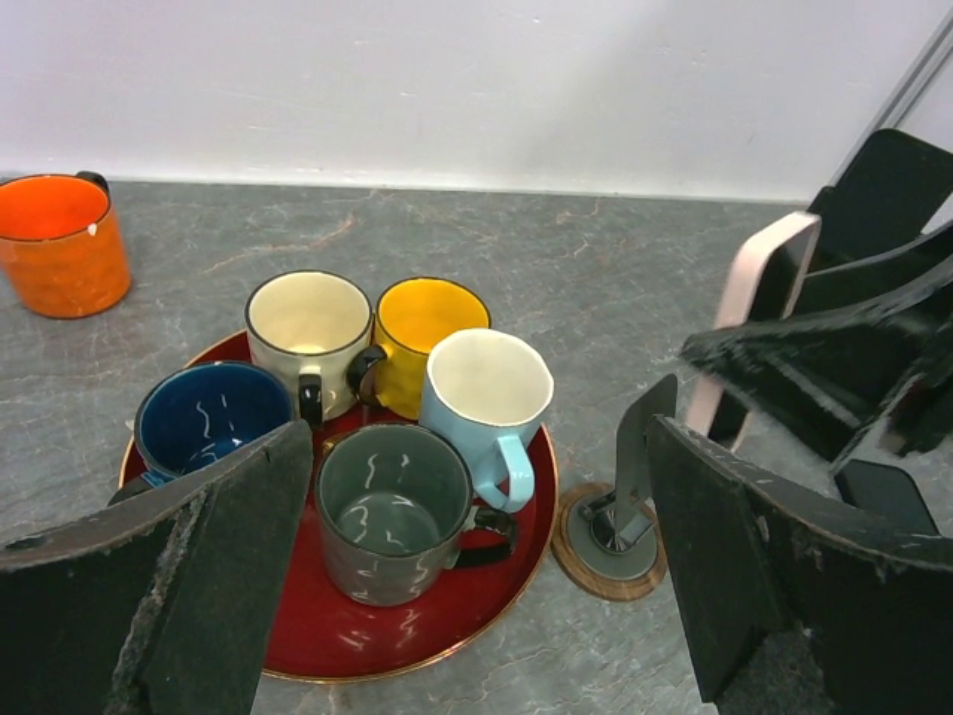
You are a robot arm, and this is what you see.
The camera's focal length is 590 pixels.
To tap the white cup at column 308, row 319 on the edge nearest to the gripper, which edge should the gripper aim for, right or left as seen by the camera? Answer: right
Trimming one side off the image so that the white cup stays in, which side goes, the left or right? Answer: right
